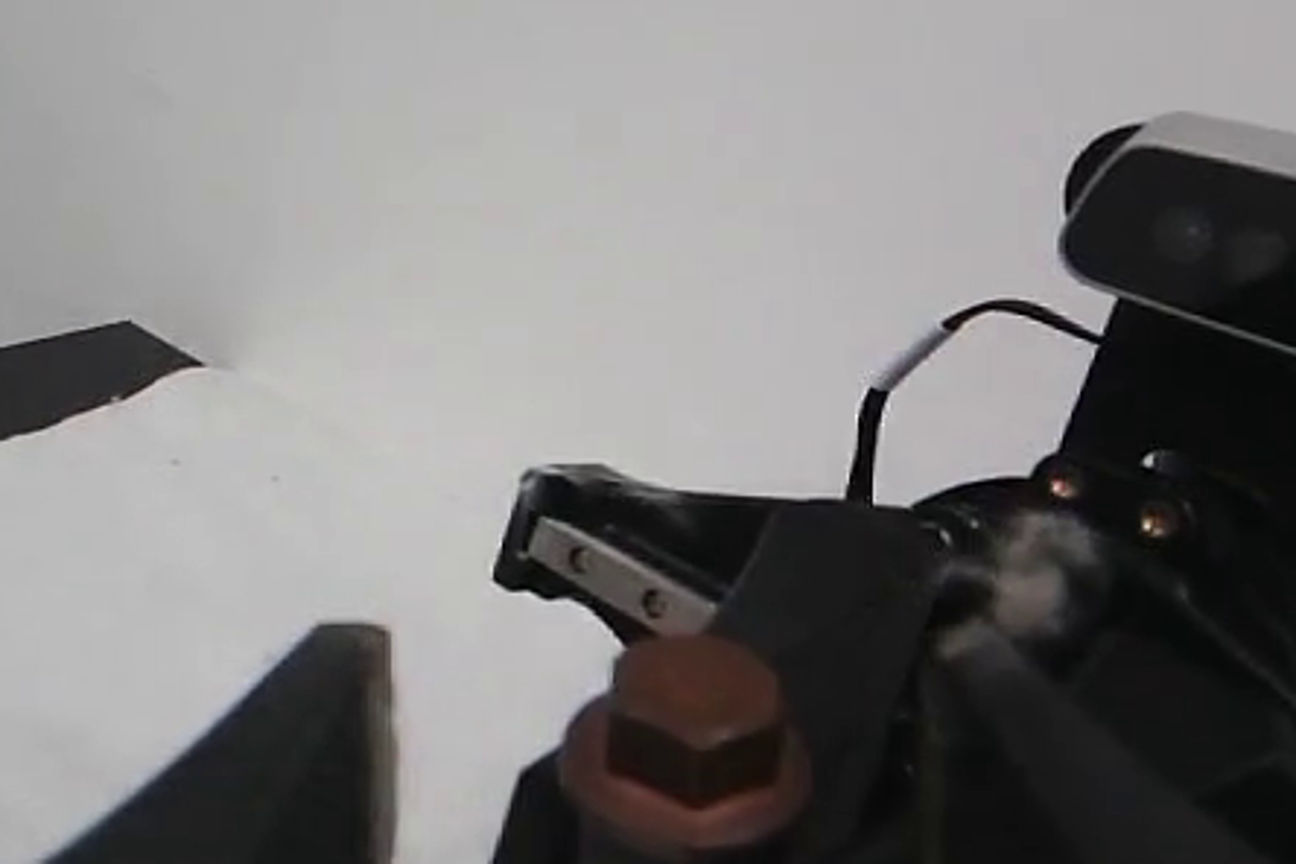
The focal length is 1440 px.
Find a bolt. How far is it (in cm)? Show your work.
Pixel: (696, 704)
Edges: (611, 722), (783, 722)
Apparent span = 783 − 611 = 172 px
Physical span ≈ 1.5 cm
Distance = focal length × physical span ÷ apparent span = 1440 × 1.5 ÷ 172 = 12.6 cm
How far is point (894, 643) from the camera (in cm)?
15.7
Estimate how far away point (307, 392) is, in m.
0.85
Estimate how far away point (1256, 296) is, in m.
0.19
